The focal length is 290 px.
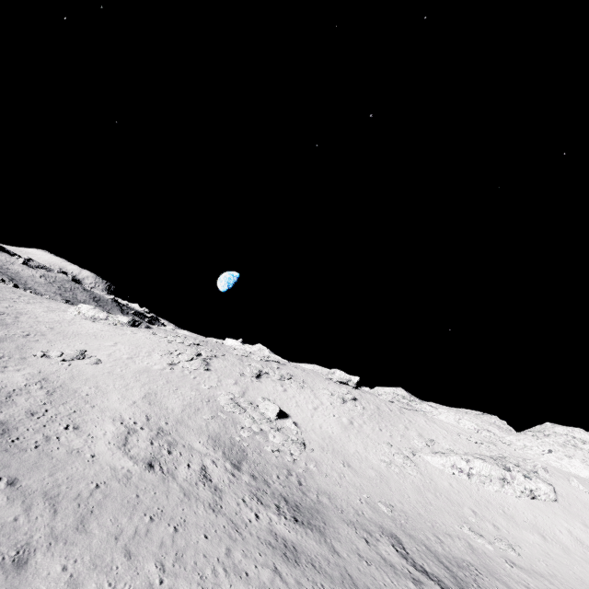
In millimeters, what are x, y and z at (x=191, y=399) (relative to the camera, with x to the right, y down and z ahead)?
(-10094, 10365, 28969)

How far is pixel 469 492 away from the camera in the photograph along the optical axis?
28250mm

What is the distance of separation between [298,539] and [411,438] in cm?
2526

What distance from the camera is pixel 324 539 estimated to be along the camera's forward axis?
16.1 m

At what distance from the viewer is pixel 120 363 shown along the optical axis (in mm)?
32531

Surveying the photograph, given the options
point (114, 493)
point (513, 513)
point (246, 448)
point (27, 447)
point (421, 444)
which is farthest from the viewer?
point (421, 444)

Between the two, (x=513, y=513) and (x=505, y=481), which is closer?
(x=513, y=513)

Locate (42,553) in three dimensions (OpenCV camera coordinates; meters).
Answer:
(-8.36, 8.60, 9.78)

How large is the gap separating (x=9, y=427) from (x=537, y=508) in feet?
139

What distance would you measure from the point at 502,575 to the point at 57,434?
28.8 m

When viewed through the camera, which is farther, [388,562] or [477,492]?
[477,492]

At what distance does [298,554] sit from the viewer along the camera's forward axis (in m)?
14.1

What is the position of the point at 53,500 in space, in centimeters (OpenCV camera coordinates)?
(-988, 845, 1209)

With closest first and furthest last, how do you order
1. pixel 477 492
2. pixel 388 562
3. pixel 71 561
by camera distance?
pixel 71 561 < pixel 388 562 < pixel 477 492

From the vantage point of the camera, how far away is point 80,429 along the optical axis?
18.5 meters

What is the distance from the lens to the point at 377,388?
5506 centimetres

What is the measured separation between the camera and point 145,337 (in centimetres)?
4534

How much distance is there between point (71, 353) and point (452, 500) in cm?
3983

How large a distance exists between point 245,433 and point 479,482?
24408mm

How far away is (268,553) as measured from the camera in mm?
13445

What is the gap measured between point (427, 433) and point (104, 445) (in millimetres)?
36647

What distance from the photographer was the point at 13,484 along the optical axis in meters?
12.1
